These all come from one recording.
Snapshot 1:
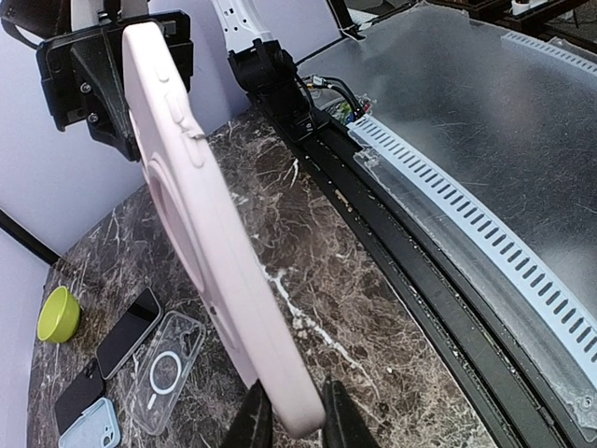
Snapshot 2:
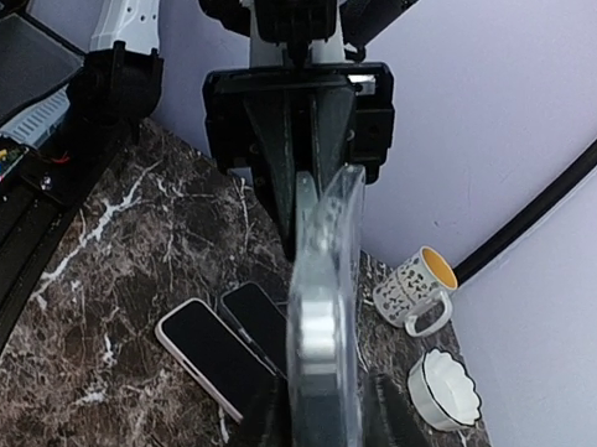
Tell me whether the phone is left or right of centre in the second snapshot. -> left
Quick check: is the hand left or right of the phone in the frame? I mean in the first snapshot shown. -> right
